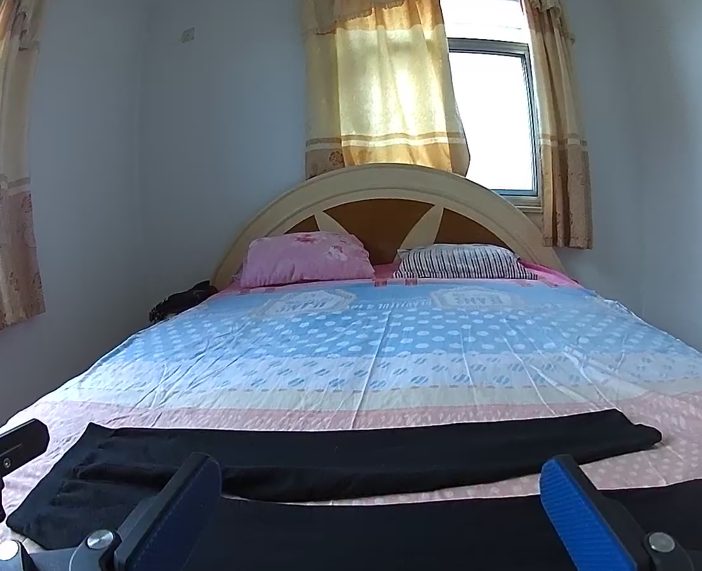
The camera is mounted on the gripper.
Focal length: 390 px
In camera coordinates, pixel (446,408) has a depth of 0.6 metres.
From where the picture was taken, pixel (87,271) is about 1.7 metres away.
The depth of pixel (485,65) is 1.9 metres.
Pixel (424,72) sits 1.9 metres from the camera.
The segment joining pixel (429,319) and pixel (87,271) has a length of 1.7 metres.
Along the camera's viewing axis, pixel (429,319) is 1.0 metres out.
